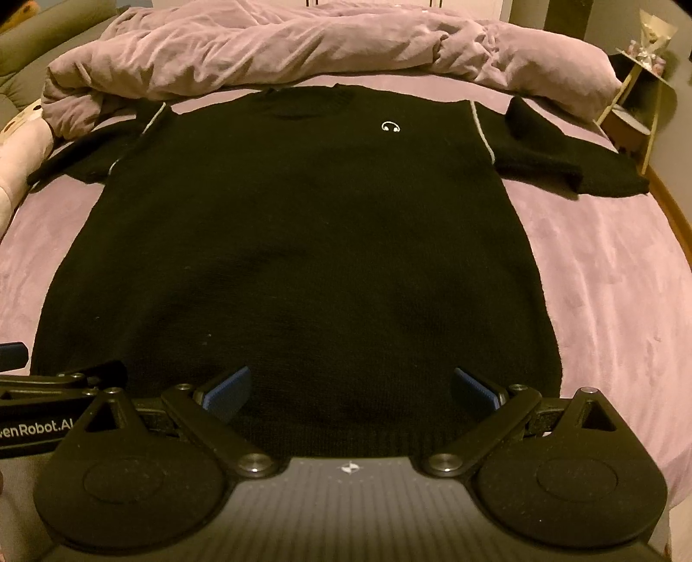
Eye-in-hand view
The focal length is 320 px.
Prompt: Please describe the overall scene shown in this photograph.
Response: A dark long-sleeved top is spread out flat on a bed with pinkish bedding, and a bunched-up cover lies beyond it. The dark jaws of a gripper are visible at the bottom of the view. A small stand holding a wrapped bouquet-like item is in the upper right corner.

Prompt: What's the camera depth reading for the purple-sheeted bed seen at column 605, row 303?
Response: The camera is 27.7 cm from the purple-sheeted bed seen at column 605, row 303.

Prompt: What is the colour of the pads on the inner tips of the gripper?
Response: The pads on the inner tips of the gripper are blue.

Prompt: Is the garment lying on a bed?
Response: Yes, the garment is lying on a bed.

Prompt: How far off is the spot at column 172, row 221 from whoever took this picture?
Response: 32.3 cm or so.

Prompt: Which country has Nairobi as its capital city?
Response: Nairobi is the capital city of Kenya.

Prompt: Distance of the spot at column 132, row 195 from the lens?
Response: I'd say 35.3 cm.

